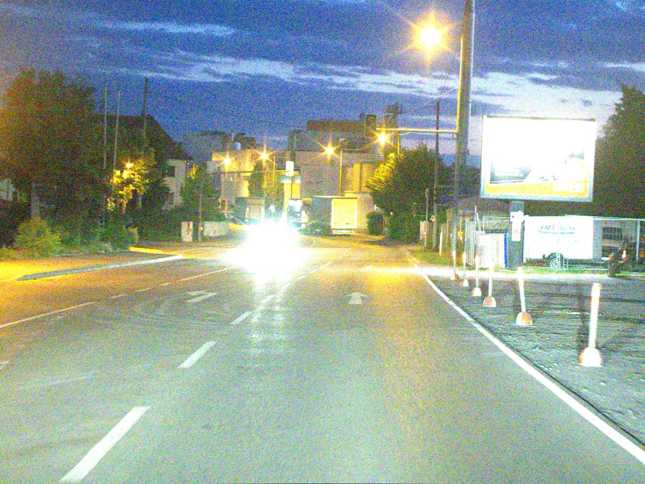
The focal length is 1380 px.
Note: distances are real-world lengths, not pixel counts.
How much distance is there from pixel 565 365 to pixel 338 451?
20.9ft

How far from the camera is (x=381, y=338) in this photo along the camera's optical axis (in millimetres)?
17571

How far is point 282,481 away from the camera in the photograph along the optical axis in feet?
26.2

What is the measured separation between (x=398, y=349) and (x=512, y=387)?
3599 millimetres

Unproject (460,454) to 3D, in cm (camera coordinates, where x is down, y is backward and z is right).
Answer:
(138, -904, 90)

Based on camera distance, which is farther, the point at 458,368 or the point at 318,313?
the point at 318,313

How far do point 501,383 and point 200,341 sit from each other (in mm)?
4954

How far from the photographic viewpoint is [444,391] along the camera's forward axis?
12239mm

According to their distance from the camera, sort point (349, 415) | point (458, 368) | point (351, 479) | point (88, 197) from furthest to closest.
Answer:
1. point (88, 197)
2. point (458, 368)
3. point (349, 415)
4. point (351, 479)

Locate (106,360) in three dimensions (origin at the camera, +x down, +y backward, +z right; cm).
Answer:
(123, -1448, -227)

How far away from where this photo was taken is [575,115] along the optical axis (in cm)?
4752

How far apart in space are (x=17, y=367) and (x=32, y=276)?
2059 cm

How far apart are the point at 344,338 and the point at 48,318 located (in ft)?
16.2

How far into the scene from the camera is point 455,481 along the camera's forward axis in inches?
316

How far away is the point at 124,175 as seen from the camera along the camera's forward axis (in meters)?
60.9

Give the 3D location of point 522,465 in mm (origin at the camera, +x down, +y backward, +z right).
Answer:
(1405, -8768, 1268)

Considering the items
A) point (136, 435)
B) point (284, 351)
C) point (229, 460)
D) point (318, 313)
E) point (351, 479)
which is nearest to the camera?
point (351, 479)

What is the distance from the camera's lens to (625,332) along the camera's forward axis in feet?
66.0

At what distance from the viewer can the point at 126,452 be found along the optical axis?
8.87 m

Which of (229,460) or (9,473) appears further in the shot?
(229,460)

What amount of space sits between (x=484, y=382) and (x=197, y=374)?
8.96 ft

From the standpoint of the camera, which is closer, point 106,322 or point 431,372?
point 431,372

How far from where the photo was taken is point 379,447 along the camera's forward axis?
9.20 m
